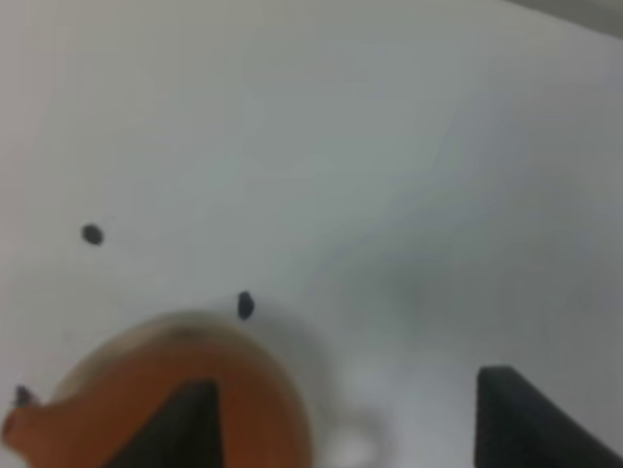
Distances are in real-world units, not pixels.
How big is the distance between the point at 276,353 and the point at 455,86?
17.0 centimetres

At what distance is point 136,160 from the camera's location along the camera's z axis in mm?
328

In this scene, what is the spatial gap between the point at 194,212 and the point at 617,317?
0.681 feet

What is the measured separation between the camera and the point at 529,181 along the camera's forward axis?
352mm

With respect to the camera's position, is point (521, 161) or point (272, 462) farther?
point (521, 161)

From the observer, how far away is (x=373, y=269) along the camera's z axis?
0.324 metres

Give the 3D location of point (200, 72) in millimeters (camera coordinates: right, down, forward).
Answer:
(-56, -81, 347)

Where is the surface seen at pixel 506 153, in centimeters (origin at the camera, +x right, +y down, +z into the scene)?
(10.0, -4.1, 35.6)

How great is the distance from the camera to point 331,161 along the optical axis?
13.42 inches

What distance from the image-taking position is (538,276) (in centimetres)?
33.4

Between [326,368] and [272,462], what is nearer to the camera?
[272,462]

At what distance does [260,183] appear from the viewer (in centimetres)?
33.2

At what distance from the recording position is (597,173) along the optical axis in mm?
358

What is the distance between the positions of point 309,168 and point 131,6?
12.4cm

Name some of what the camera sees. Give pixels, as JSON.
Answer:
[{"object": "teapot", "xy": [90, 414]}]

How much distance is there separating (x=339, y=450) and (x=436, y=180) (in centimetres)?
13.8

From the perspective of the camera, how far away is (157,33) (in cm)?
35.1
